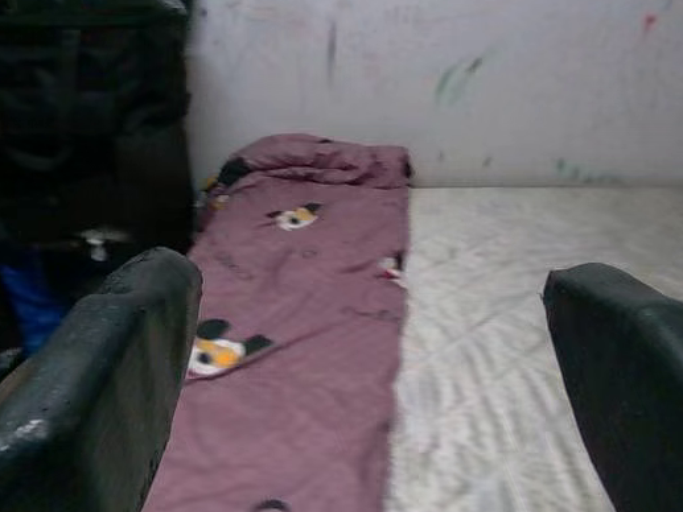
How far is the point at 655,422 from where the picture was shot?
0.232 feet

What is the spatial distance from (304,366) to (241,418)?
0.406 feet

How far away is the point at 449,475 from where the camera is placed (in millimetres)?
603

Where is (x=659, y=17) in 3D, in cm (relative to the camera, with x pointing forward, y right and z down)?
(124.9, 73.5, -55.1)

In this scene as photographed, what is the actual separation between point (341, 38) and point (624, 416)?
136.3cm

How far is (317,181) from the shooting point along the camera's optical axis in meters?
1.37

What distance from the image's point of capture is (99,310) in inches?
2.77

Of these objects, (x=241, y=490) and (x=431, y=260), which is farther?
(x=431, y=260)

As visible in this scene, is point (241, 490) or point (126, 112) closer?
point (241, 490)

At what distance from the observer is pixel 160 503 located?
1.829ft

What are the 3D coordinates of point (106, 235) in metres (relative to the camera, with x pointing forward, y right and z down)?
(1.191, -0.525, -0.046)

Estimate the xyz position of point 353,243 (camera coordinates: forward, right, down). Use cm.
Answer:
(106.9, 2.3, -2.5)

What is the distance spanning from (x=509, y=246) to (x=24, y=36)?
3.281ft

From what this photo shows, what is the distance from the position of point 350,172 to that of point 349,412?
788 mm

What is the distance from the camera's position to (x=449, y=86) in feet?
4.43

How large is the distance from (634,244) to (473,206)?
36.2 centimetres

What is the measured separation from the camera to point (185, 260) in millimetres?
97

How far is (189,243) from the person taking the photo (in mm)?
1464

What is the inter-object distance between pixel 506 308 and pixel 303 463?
1.534ft

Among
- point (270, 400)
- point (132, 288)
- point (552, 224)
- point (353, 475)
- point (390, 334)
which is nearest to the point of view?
point (132, 288)

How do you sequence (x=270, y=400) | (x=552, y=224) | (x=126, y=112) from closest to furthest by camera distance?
(x=270, y=400) < (x=126, y=112) < (x=552, y=224)

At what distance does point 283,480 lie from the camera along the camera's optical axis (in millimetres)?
573
